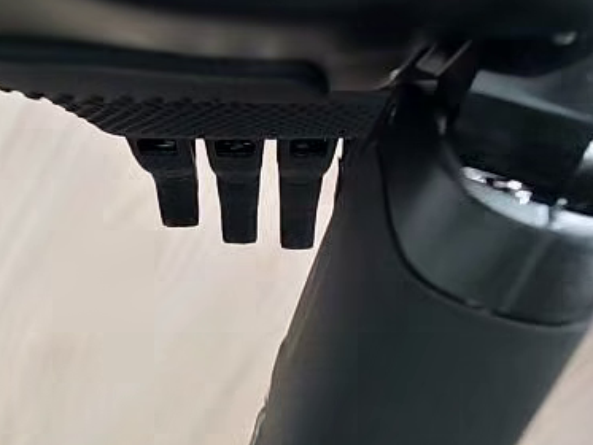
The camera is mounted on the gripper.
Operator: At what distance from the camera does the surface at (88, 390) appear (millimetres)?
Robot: 371 mm or so.
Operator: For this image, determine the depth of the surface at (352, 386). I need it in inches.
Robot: The surface at (352, 386) sits about 2.8 in away.
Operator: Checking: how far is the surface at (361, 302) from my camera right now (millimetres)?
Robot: The camera is 66 mm from the surface at (361, 302).
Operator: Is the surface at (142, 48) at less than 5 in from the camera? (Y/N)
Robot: Y
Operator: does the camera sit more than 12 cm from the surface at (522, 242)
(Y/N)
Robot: N
